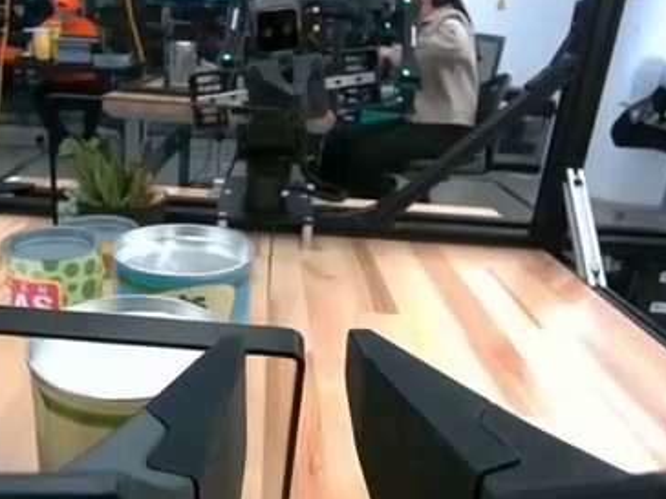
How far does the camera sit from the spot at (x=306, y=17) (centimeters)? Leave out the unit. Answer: 57.8
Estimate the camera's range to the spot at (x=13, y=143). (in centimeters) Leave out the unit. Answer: 415.0
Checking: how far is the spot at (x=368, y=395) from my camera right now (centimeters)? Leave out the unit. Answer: 9.2
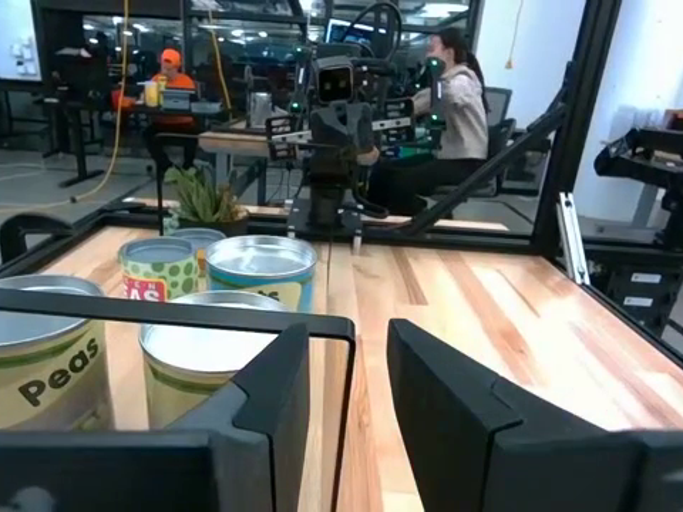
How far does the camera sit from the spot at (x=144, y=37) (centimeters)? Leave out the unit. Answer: 369.3
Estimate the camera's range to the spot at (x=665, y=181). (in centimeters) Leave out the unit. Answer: 81.9
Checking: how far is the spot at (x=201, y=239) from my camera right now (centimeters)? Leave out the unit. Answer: 49.1
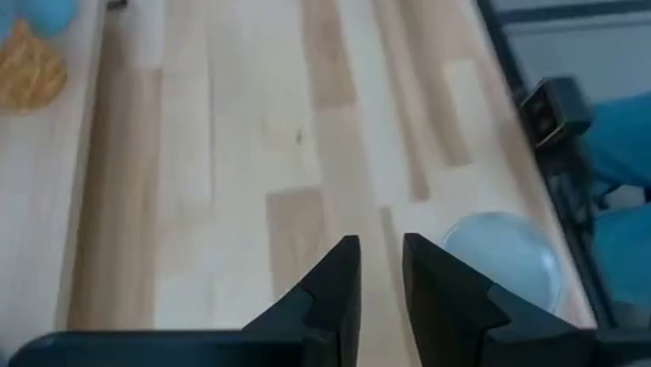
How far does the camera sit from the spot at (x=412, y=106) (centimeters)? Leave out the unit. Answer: 35.7
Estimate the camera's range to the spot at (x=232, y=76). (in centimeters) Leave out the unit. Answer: 37.5
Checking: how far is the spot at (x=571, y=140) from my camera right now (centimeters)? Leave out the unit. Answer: 29.1
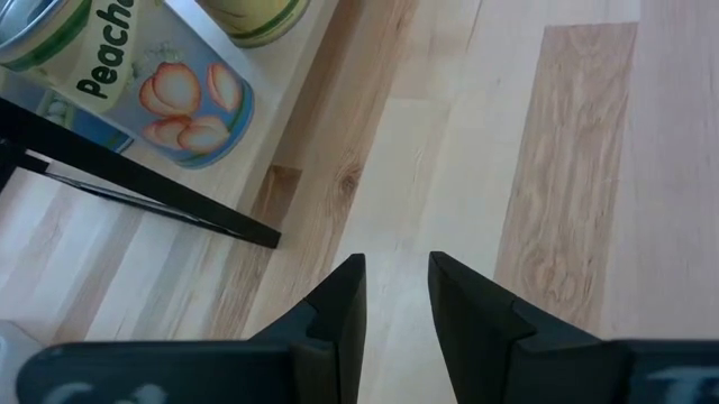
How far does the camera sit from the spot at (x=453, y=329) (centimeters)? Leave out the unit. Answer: 8.4
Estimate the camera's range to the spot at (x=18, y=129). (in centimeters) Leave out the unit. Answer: 10.9
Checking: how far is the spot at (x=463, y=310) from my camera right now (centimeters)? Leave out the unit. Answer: 7.8
